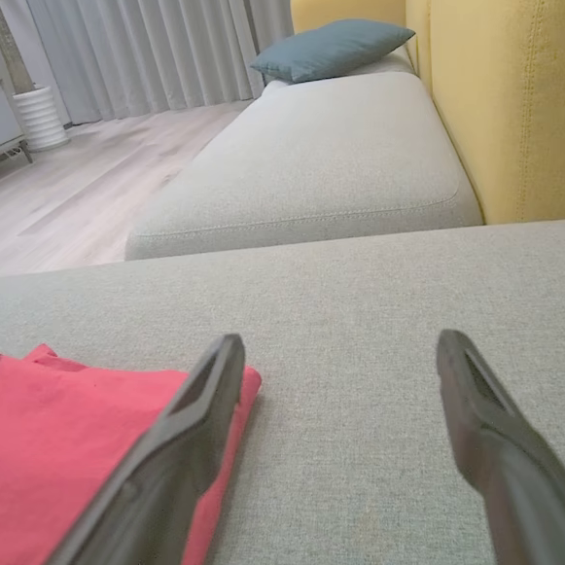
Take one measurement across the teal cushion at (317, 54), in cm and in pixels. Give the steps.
Real size: about 52.4 cm
Opposite edges: (263, 73), (401, 27)
Apparent size = sqrt((401 - 263)^2 + (73 - 27)^2) = 145 px
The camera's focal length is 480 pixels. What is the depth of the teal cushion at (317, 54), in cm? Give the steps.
Depth = focal length * real size / apparent size = 480 * 52.4 / 145 = 173.5 cm
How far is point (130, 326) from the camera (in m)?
0.42
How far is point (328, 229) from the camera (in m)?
0.69
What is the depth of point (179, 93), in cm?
371.4
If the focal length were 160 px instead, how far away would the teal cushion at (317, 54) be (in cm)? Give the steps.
Depth = focal length * real size / apparent size = 160 * 52.4 / 145 = 57.8 cm
